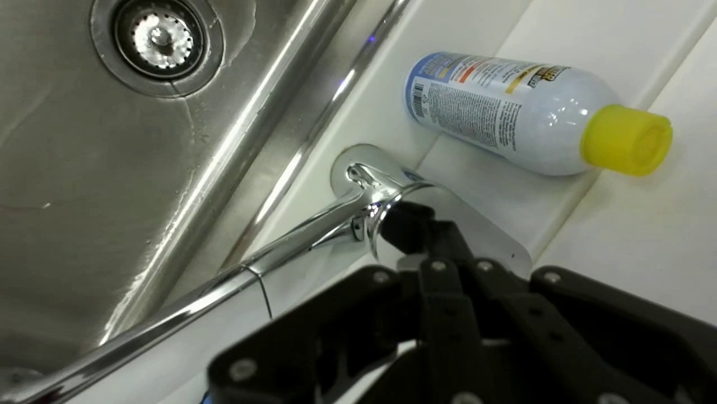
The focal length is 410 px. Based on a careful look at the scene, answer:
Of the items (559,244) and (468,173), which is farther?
(468,173)

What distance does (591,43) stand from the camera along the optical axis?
302mm

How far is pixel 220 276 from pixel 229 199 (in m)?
0.219

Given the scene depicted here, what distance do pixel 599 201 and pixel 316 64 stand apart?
0.951 ft

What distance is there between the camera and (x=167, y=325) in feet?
0.644

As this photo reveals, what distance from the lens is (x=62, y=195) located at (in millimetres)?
405

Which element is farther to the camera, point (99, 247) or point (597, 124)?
point (99, 247)

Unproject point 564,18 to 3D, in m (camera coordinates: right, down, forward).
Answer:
(0.163, -0.148, 0.330)

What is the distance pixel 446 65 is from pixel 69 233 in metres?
0.400

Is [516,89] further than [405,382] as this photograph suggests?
Yes

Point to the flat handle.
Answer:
(487, 229)

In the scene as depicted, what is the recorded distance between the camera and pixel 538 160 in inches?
9.52

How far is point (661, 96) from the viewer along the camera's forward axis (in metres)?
0.259

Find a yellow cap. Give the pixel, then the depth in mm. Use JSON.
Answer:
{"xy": [626, 140], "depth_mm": 204}

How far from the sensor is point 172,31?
393 millimetres

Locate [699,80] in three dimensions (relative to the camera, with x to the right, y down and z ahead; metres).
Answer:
(0.202, -0.073, 0.246)

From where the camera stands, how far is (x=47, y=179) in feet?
1.295

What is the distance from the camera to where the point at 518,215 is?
287 millimetres

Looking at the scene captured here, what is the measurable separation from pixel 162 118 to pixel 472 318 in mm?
406
